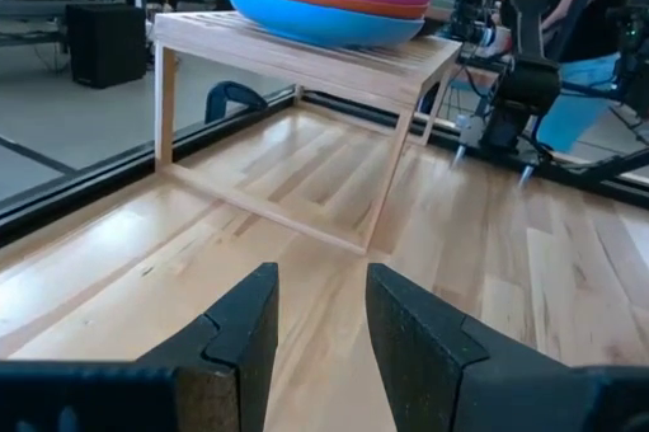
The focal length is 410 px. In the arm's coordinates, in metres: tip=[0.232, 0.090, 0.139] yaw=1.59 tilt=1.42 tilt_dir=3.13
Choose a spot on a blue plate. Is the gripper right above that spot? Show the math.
Blue plate: pixel (325, 15)
Spot straight below the gripper: below the image
Gap right in the image ≈ 0.010 m
Gap up in the image ≈ 0.274 m
Image right, in the arm's axes = (cos(yaw), sin(yaw)) = (cos(1.59), sin(1.59)) = (-0.019, 1.000)
Image up, in the arm's axes = (-sin(yaw), cos(yaw)) = (-1.000, -0.019)
Move = gap right · image right + gap up · image up = 0.010 · (-0.019, 1.000) + 0.274 · (-1.000, -0.019) = (-0.274, 0.005) m
Goal = tip + move = (0.232, 0.090) + (-0.274, 0.005) = (-0.042, 0.095) m
Distance to move = √((-0.274)² + 0.005²) = 0.274 m
Lined up (within 0.02 m)? 0.274 ≥ 0.02, so no
